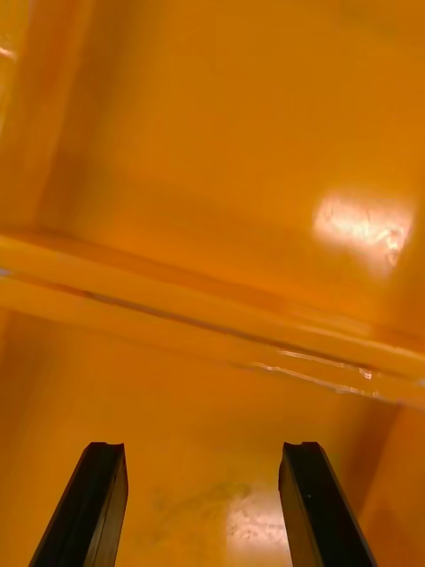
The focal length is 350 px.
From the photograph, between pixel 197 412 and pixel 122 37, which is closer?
pixel 122 37

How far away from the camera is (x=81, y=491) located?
0.085 meters

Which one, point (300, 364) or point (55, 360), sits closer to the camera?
point (300, 364)

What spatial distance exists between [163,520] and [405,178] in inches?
12.40

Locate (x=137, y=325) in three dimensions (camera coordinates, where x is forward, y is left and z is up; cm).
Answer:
(17.6, 3.4, -2.1)

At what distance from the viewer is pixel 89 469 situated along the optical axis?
0.303 feet

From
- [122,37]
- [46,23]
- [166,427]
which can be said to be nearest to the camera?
[46,23]

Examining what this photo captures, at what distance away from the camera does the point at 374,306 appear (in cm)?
26.9

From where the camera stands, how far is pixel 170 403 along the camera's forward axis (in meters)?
0.251

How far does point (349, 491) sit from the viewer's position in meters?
0.285

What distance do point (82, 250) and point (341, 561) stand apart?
0.178 m

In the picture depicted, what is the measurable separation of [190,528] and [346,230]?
0.834ft

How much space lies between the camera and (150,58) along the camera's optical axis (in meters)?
0.221

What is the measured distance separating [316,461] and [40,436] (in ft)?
0.692

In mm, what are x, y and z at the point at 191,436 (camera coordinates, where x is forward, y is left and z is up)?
(256, 10, -113)

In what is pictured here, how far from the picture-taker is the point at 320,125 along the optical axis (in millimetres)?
245

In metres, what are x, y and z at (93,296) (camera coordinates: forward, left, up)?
(0.171, 0.055, -0.006)

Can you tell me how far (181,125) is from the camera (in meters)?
0.229

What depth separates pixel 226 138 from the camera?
23.5 centimetres

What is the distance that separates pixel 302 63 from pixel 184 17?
0.275ft

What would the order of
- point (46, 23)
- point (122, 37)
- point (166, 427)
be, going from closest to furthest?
point (46, 23)
point (122, 37)
point (166, 427)

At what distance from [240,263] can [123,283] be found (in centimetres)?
10.0

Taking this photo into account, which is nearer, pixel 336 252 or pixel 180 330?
pixel 180 330
